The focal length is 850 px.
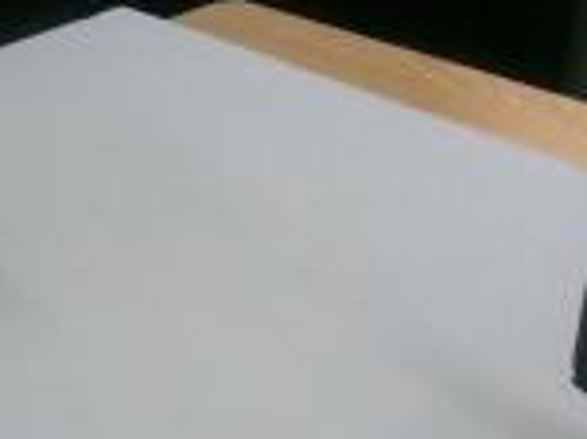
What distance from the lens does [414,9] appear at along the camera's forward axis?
1.507 meters

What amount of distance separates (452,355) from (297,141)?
0.602 ft

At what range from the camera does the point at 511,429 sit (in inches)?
10.93

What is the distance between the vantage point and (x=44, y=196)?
42.6 centimetres

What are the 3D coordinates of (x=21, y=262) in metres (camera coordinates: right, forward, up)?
(-0.125, 0.375, -0.019)

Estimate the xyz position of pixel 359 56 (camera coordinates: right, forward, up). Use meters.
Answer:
(0.044, 0.605, 0.113)

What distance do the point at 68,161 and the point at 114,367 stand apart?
17.6cm

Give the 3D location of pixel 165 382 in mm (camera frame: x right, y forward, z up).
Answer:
(-47, 304, -60)

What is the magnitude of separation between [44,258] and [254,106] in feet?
0.567

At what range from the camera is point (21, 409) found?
29.4cm

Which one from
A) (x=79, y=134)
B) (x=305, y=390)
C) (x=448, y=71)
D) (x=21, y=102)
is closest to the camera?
(x=305, y=390)

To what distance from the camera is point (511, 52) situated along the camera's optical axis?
1550 millimetres

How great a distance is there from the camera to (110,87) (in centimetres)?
53.6

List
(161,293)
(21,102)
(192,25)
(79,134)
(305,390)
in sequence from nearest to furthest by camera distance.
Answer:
1. (305,390)
2. (161,293)
3. (79,134)
4. (21,102)
5. (192,25)

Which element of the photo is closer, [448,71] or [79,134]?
[79,134]

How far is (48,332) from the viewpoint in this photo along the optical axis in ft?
1.092

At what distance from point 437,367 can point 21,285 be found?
0.180 m

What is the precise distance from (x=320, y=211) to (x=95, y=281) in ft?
0.358

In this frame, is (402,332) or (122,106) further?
(122,106)

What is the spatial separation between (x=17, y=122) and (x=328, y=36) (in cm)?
24.6

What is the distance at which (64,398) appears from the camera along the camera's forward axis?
0.980 ft

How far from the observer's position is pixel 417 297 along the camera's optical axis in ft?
1.111

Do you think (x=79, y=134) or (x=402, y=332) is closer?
(x=402, y=332)
